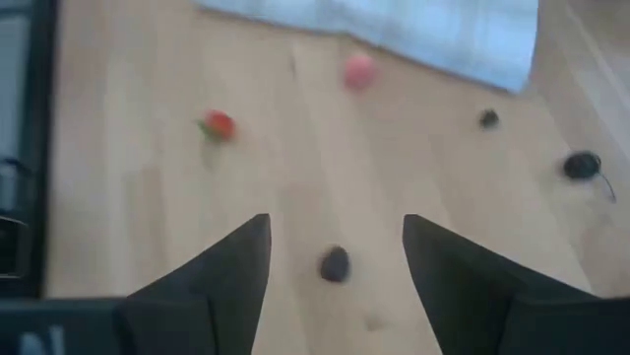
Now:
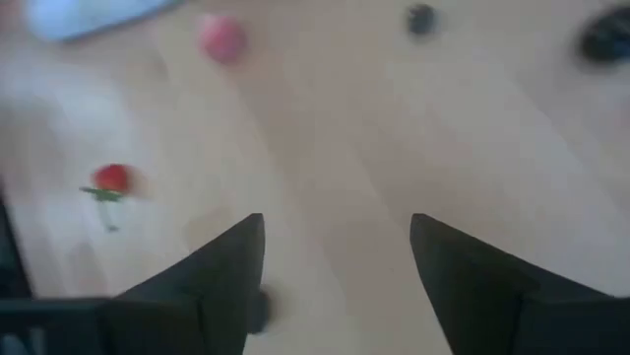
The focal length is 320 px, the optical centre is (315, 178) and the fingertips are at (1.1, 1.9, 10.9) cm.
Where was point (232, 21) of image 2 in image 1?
[372, 65]
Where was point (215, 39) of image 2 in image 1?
[360, 70]
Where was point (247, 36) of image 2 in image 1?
[374, 79]
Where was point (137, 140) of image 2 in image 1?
[252, 105]
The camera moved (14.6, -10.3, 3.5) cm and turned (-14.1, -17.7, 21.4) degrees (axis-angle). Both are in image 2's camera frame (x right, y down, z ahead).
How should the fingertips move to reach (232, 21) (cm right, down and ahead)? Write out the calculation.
In image 1: (372, 65)
Lens distortion: small
Without the rotation = (372, 65) rotated by (14.1, 17.7, -21.4) degrees = (422, -88)
Disparity in x = 422 - 232 = 190 px
Pixels from centre = 422 - 315 = 107 px
Depth = (focal length * move right - pixels from centre * move ahead) / disparity = (320 * 14.6 - 107 * 3.5) / 190 = (4672 - 374.5) / 190 = 4297.5 / 190 = 22.6 cm
Right of the camera = (x - centre x) * depth / focal length = (232 - 315) * 22.6 / 320 = -5.9 cm
Down from the camera = (y - centre y) * depth / focal length = (21 - 178) * 22.6 / 320 = -11.1 cm
Offset = (right, down, depth) - fingertips = (-5.9, -11.1, 22.6) - (1.1, 1.9, 10.9) = (-7.0, -13.0, 11.7) cm
Would the fingertips close on that exact spot? no
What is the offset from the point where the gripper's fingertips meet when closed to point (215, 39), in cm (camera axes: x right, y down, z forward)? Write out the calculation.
In image 1: (360, 70)
Lens distortion: small
Without the rotation = (360, 70) rotated by (14.1, 17.7, -21.4) degrees = (410, -73)
Disparity in x = 410 - 215 = 195 px
Pixels from centre = 410 - 315 = 95 px
Depth = (focal length * move right - pixels from centre * move ahead) / disparity = (320 * 14.6 - 95 * 3.5) / 195 = (4672 - 332.5) / 195 = 4339.5 / 195 = 22.3 cm
Right of the camera = (x - centre x) * depth / focal length = (215 - 315) * 22.3 / 320 = -7.0 cm
Down from the camera = (y - centre y) * depth / focal length = (39 - 178) * 22.3 / 320 = -9.7 cm
Offset = (right, down, depth) - fingertips = (-7.0, -9.7, 22.3) - (1.1, 1.9, 10.9) = (-8.1, -11.6, 11.4) cm
Would the fingertips close on that exact spot? no
